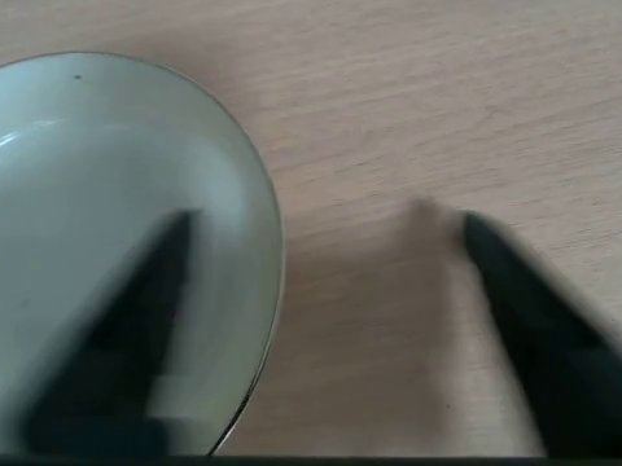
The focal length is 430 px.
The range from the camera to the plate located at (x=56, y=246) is 15.4 centimetres.
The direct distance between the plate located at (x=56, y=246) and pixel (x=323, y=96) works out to 11.4 centimetres.
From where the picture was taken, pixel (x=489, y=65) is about 14.8 centimetres away.
